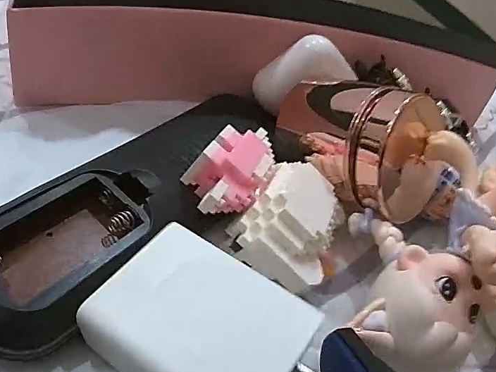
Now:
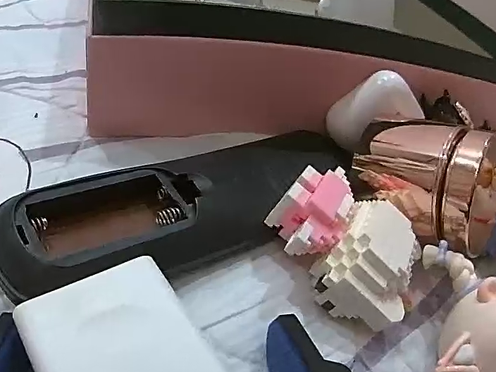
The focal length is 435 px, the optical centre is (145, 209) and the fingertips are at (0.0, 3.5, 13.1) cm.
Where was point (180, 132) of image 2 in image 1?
[105, 99]
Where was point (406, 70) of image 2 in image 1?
[337, 34]
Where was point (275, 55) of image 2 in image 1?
[200, 22]
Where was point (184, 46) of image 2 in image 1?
[107, 15]
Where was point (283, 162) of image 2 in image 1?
[208, 126]
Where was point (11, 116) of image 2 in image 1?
out of view
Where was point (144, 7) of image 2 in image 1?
out of view
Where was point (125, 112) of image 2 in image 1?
[49, 81]
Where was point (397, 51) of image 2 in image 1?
[331, 17]
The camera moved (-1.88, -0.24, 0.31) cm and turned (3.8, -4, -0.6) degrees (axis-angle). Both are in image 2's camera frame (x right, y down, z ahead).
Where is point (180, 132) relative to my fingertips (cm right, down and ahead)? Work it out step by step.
In image 1: (105, 99)
Lens distortion: small
Without the rotation = (105, 99) rotated by (-3.8, 4, 0.6) degrees = (137, 129)
Shift in x = 137 − 180 = -43 px
Pixels from centre = 137 − 145 = -8 px
Depth = (focal length × move right − pixels from centre × move ahead) / shift = (435 × (-1.88) − (-8) × 0.31) / (-43) = (-817.8 − (-2.48)) / (-43) = -815.32 / (-43) = 19.0 cm
Right of the camera = (x − centre x) × depth / focal length = (180 − 145) × 19.0 / 435 = 1.5 cm
Down from the camera = (y − centre y) × depth / focal length = (132 − 209) × 19.0 / 435 = -3.4 cm
Offset = (right, down, depth) − fingertips = (1.5, -3.4, 19.0) − (0.0, 3.5, 13.1) = (1.5, -6.9, 5.9) cm
Between the fingers? no
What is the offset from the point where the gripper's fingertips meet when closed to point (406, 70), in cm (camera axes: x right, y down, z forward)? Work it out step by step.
In image 1: (337, 34)
Lens distortion: too large to triangulate
Estimated depth ≈ 16.5 cm
Right of the camera ≈ 11.9 cm
Down from the camera ≈ -6.3 cm
Offset = (right, down, depth) − fingertips = (11.9, -6.3, 16.5) − (0.0, 3.5, 13.1) = (11.9, -9.8, 3.4) cm
Between the fingers? no
